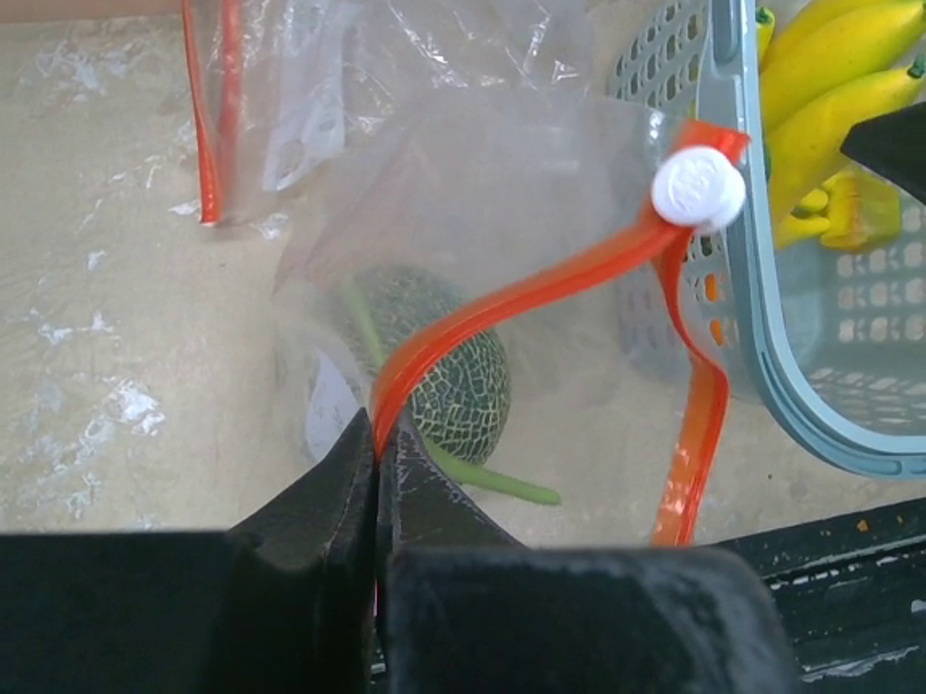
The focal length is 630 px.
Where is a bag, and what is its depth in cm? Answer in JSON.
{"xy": [322, 24], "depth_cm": 40.3}
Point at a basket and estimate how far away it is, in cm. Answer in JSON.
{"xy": [817, 327], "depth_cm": 43.0}
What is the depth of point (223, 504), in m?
0.372
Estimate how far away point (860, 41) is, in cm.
27.8
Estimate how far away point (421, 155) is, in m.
0.402
